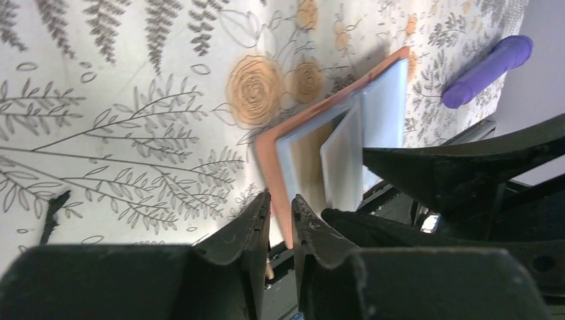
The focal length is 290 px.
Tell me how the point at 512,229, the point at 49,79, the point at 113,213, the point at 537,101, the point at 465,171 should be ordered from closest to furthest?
the point at 49,79 < the point at 113,213 < the point at 512,229 < the point at 465,171 < the point at 537,101

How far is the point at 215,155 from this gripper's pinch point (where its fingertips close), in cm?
4.2

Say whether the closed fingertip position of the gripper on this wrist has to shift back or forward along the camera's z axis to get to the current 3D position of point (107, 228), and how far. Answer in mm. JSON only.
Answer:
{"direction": "back", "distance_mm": 24}

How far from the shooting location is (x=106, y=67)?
0.108 meters

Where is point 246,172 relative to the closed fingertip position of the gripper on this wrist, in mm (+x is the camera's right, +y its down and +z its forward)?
(-20, -13, 23)

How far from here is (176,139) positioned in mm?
136

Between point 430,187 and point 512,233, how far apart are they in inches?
2.40

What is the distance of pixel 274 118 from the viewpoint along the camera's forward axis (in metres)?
0.175

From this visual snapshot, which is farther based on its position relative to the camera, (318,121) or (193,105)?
(318,121)

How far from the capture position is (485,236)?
16.0cm

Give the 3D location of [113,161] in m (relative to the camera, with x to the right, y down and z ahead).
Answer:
(-0.071, -0.001, 0.119)

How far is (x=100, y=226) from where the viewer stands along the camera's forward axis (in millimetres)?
123

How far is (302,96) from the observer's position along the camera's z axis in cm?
18.5

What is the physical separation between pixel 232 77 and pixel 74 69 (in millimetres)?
68

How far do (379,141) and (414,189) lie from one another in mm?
47

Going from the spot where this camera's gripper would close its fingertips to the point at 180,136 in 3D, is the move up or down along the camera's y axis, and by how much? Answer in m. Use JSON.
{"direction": "up", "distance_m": 0.031}

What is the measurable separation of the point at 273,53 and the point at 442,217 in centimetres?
16.9

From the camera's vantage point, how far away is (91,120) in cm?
11.0

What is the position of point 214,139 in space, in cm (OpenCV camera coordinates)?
(-3.6, -1.3, 15.0)

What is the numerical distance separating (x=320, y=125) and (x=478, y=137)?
0.529 metres

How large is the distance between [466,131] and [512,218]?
410mm

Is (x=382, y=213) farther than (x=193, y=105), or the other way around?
(x=382, y=213)

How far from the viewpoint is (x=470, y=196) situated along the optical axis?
189 mm

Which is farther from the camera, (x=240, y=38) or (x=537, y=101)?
(x=537, y=101)

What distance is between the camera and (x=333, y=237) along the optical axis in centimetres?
8.7

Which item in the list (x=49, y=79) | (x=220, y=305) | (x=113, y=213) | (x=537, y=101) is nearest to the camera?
(x=220, y=305)

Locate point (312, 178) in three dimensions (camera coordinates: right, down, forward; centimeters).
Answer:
(1.9, 1.0, 18.9)
